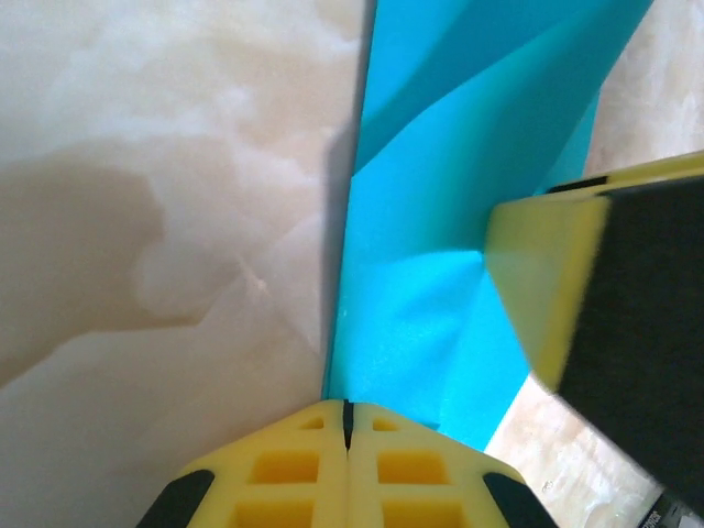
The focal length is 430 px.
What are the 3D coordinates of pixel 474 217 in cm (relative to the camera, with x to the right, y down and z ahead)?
(3.2, -1.2, 10.7)

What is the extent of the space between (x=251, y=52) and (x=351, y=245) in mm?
38

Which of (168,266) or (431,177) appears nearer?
(168,266)

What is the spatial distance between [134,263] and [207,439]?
35 mm

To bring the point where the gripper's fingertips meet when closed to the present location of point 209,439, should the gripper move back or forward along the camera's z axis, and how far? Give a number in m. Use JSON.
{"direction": "back", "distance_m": 0.017}

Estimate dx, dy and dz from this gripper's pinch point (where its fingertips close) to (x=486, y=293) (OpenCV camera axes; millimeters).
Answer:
(38, -27, 24)

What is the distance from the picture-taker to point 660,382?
2.50 inches

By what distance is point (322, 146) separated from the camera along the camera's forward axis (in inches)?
3.05

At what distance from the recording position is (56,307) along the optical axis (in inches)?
2.25

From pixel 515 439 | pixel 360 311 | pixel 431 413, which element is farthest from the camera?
pixel 515 439

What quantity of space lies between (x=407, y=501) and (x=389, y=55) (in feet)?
0.246

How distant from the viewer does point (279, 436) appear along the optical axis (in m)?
0.075

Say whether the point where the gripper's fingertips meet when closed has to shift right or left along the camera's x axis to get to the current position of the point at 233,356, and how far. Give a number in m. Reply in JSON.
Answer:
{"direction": "left", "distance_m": 0.020}

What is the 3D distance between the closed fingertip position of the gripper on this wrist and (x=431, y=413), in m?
0.032

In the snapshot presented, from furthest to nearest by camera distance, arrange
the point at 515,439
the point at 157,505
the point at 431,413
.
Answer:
the point at 515,439 → the point at 431,413 → the point at 157,505

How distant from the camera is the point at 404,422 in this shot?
0.080 m

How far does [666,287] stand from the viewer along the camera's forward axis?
0.059m

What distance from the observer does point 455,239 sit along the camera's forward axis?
4.09 inches

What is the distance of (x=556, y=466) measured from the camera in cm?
19.1

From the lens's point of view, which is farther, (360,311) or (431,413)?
(431,413)

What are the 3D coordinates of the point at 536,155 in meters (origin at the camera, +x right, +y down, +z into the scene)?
(0.053, -0.031, 0.120)

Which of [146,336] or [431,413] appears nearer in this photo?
[146,336]

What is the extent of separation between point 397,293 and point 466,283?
0.081 feet

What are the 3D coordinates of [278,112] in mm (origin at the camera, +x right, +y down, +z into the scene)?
(-11, -25, 71)

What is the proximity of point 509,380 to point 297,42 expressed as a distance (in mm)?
115

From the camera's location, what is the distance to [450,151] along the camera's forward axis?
0.317 ft

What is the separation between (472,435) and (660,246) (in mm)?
91
